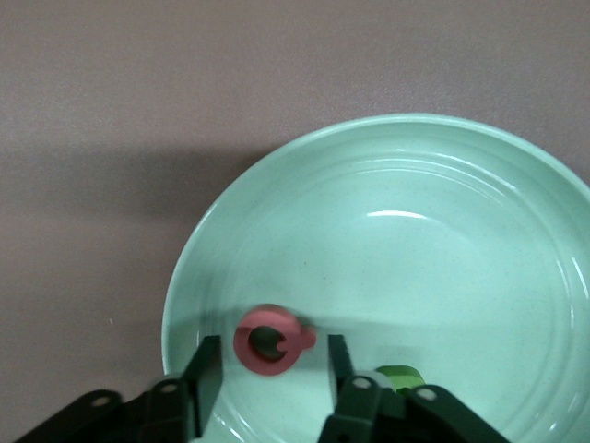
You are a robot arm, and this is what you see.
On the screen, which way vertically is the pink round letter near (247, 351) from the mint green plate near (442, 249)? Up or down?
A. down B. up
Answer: A
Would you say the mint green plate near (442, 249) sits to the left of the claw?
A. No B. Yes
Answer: A
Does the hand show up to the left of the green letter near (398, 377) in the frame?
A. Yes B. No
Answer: A
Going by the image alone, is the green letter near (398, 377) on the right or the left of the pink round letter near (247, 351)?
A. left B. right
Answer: B
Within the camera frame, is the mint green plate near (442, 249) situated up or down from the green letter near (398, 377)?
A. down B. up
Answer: B
